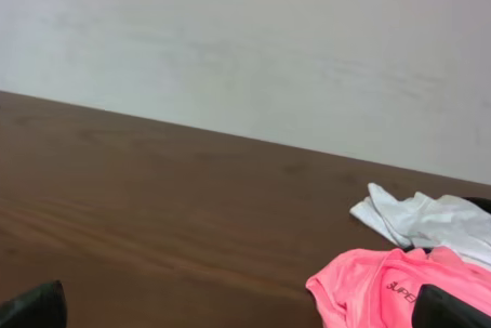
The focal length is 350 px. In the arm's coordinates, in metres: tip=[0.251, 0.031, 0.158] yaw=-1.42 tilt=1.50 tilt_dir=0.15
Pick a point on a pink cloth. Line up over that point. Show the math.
Pink cloth: at (365, 288)
Where the gripper would land: below the image
Offset right in the image ≈ 0.114 m
Offset up in the image ≈ 0.147 m
Image right, in the arm's axes = (cos(yaw), sin(yaw)) = (cos(-1.42), sin(-1.42)) = (0.150, -0.989)
Image up, in the arm's axes = (-sin(yaw), cos(yaw)) = (0.989, 0.150)
Move = offset right × image right + offset up × image up = 0.114 × (0.150, -0.989) + 0.147 × (0.989, 0.150) = (0.162, -0.091) m
Goal = tip + move = (0.251, 0.031) + (0.162, -0.091) = (0.413, -0.060) m
Distance to move = √(0.162² + (-0.091)²) = 0.186 m
Lined up before moving (within 0.02 m)? 0.186 ≥ 0.02, so no
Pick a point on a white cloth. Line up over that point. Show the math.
White cloth: at (422, 222)
Where the gripper would land: below the image
Offset right in the image ≈ 0.228 m
Offset up in the image ≈ 0.279 m
Image right, in the arm's axes = (cos(yaw), sin(yaw)) = (cos(-1.42), sin(-1.42)) = (0.150, -0.989)
Image up, in the arm's axes = (-sin(yaw), cos(yaw)) = (0.989, 0.150)
Move = offset right × image right + offset up × image up = 0.228 × (0.150, -0.989) + 0.279 × (0.989, 0.150) = (0.310, -0.184) m
Goal = tip + move = (0.251, 0.031) + (0.310, -0.184) = (0.561, -0.153) m
Distance to move = √(0.310² + (-0.184)²) = 0.360 m
Lined up before moving (within 0.02 m)? 0.360 ≥ 0.02, so no
